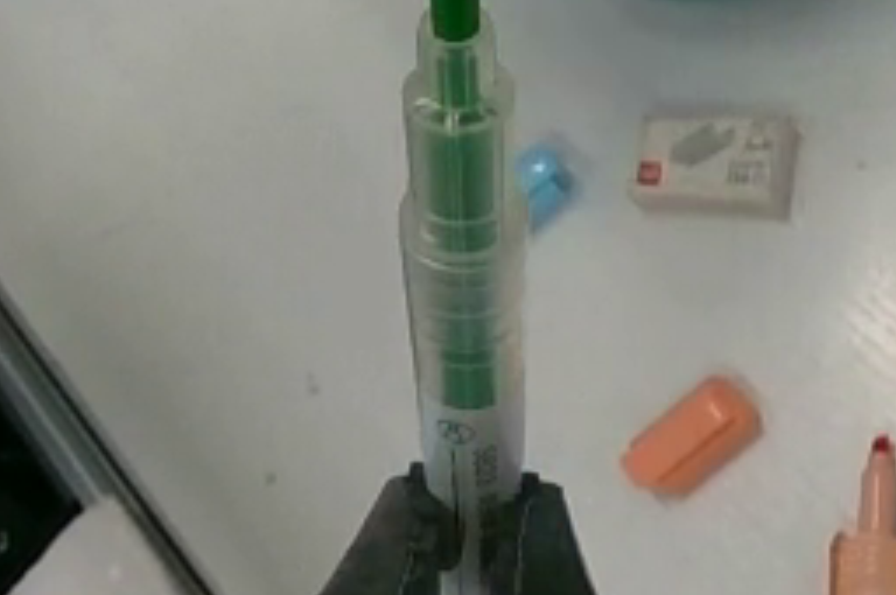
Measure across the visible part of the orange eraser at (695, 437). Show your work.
Real span ≈ 4.6 cm
Edges: (639, 483), (748, 395)
Span in pixels = √((748 − 639)² + (483 − 395)²) = 140 px
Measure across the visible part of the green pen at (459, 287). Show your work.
Real span ≈ 1.0 cm
Edges: (407, 287), (523, 287)
Span in pixels = 523 − 407 = 116 px
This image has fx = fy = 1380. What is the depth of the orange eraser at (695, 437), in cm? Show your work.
Depth = focal length × real span ÷ span in pixels = 1380 × 4.6 ÷ 140 = 45.3 cm
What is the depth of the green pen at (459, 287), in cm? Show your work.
Depth = focal length × real span ÷ span in pixels = 1380 × 1.0 ÷ 116 = 11.9 cm
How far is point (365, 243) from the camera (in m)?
0.539
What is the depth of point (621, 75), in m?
0.506
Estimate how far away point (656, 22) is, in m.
0.503
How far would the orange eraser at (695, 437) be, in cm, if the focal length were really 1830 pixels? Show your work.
Depth = focal length × real span ÷ span in pixels = 1830 × 4.6 ÷ 140 = 60.1 cm
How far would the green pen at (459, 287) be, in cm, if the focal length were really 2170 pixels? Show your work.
Depth = focal length × real span ÷ span in pixels = 2170 × 1.0 ÷ 116 = 18.7 cm
